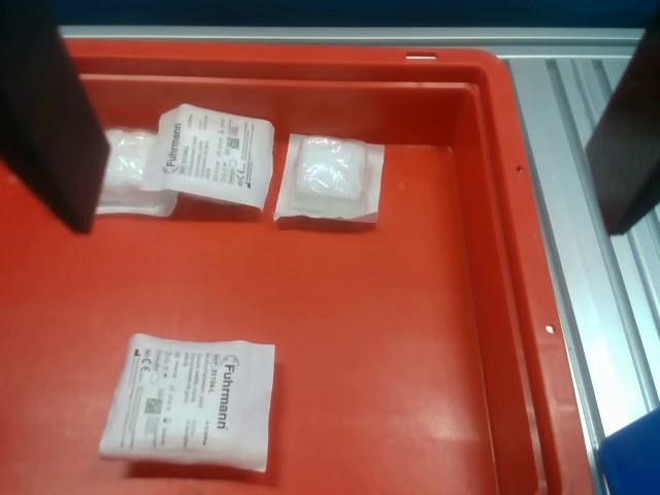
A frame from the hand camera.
If you measured straight from the red box at x=310, y=61 to the blue box at x=634, y=469 with a ruler, what would you get? Answer in a sentence. -> The direct distance between the red box at x=310, y=61 and the blue box at x=634, y=469 works out to 12.1 inches.
Is the red box at x=310, y=61 or the blue box at x=634, y=469 the nearer one? Answer in a sentence. -> Looking at the red box at x=310, y=61 and the blue box at x=634, y=469, what sits nearer the lens is the blue box.
i need the depth for the spot at pixel x=245, y=151
Answer in a sentence. -> The spot at pixel x=245, y=151 appears at a camera distance of 17.1 inches.
So how far is the spot at pixel x=245, y=151 from the spot at pixel x=574, y=371? Answer in a sentence. -> The real-world distance between the spot at pixel x=245, y=151 and the spot at pixel x=574, y=371 is approximately 10.2 inches.
